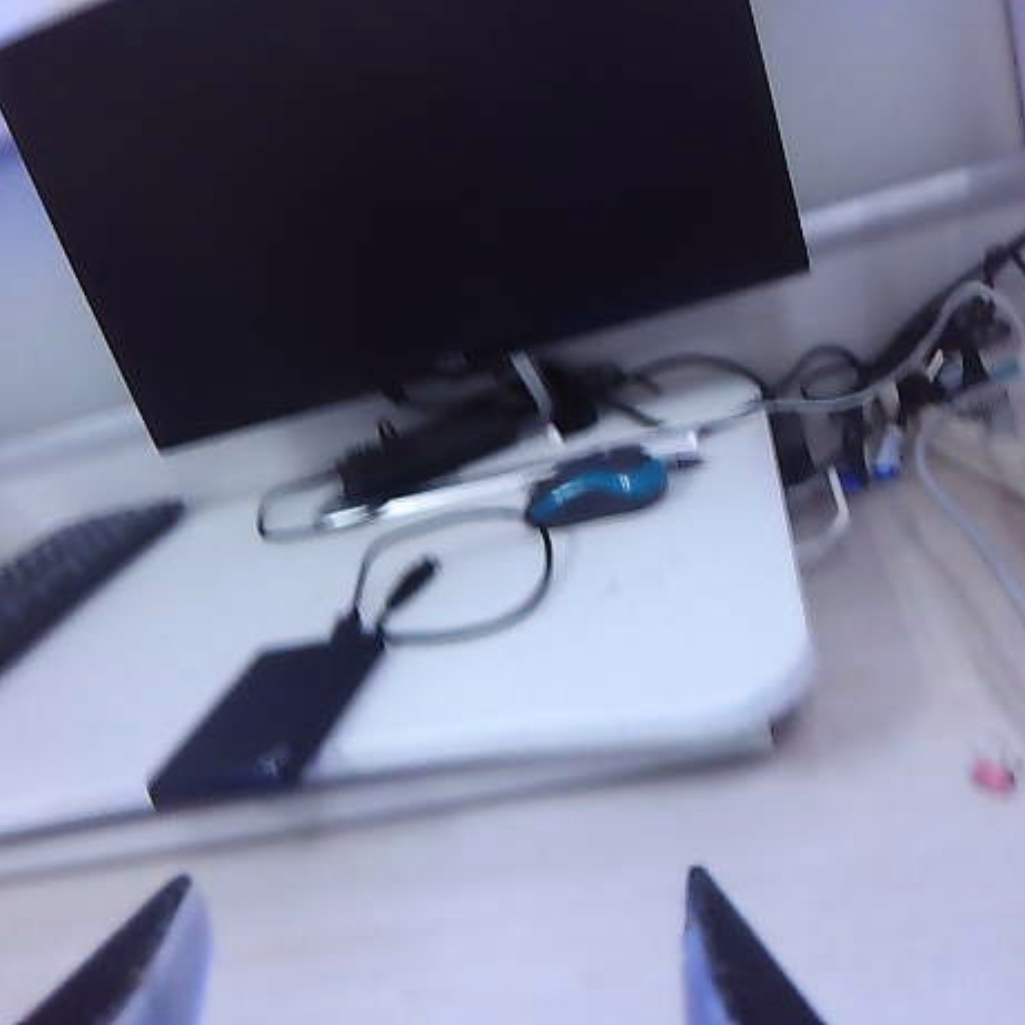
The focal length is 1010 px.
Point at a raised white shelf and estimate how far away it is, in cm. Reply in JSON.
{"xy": [712, 623], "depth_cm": 48.2}
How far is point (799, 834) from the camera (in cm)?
41.9
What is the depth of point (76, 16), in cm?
71.5
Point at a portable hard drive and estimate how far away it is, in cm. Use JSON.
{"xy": [270, 721], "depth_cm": 50.6}
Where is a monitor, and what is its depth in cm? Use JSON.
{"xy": [399, 178], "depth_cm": 72.1}
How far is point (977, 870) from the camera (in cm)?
37.6
